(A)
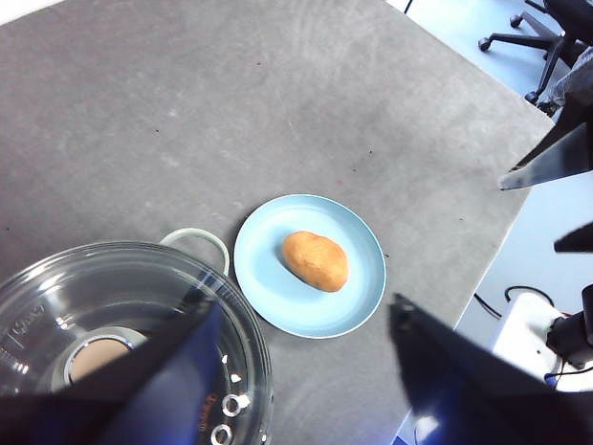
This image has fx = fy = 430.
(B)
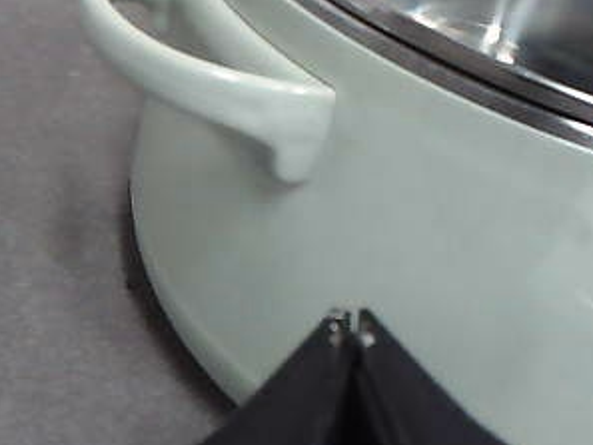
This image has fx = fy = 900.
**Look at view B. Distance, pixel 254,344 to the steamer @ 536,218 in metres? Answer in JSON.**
{"result_m": 0.087}

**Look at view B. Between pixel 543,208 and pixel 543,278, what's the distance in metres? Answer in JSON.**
{"result_m": 0.016}

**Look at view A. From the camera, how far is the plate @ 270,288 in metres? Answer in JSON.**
{"result_m": 0.543}

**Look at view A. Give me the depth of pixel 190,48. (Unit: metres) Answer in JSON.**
{"result_m": 0.720}

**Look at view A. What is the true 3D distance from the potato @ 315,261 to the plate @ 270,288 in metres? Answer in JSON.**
{"result_m": 0.069}

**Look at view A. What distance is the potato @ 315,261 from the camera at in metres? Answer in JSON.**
{"result_m": 0.521}

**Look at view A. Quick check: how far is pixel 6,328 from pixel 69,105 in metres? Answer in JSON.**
{"result_m": 0.371}

